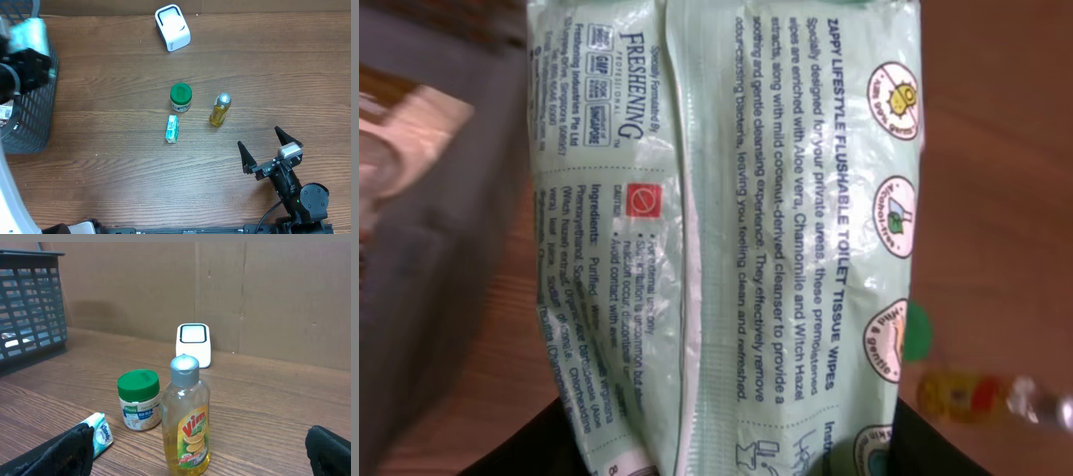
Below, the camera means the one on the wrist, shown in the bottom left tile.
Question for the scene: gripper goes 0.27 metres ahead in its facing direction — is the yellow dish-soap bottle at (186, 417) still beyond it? No
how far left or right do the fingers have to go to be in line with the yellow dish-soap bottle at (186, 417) Left by 0.022 metres
